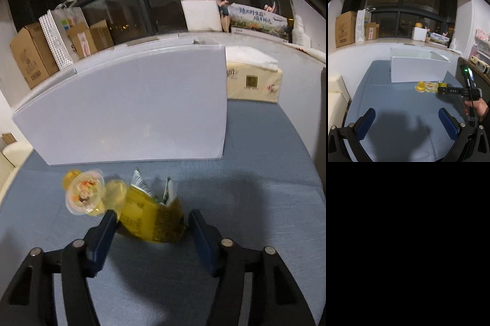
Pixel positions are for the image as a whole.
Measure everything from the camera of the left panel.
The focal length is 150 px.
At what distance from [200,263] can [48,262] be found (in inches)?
4.26

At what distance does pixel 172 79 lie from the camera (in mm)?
107

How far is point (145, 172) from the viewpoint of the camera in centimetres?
17.5

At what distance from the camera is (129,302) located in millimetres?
85

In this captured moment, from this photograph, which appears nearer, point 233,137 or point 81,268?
point 81,268

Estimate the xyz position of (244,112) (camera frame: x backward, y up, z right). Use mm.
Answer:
(-224, 86, 137)

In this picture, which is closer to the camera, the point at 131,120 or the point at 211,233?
the point at 211,233

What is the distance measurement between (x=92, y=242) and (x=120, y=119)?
0.367ft

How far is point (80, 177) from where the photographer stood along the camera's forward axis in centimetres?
14.3

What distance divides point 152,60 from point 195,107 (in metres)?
0.05

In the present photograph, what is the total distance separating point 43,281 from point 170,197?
0.319 feet

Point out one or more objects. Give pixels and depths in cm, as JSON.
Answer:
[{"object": "big white box", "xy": [129, 105], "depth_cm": 12.9}, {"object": "crinkly yellow snack bag", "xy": [152, 218], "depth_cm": 10.0}]

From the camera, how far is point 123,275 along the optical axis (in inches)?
4.04

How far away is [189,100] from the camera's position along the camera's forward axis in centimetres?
12.0

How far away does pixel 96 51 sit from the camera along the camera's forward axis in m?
0.58

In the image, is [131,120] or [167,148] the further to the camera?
[167,148]

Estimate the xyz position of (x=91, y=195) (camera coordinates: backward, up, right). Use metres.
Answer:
(-0.128, -0.029, -0.066)

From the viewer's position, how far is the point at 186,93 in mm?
115
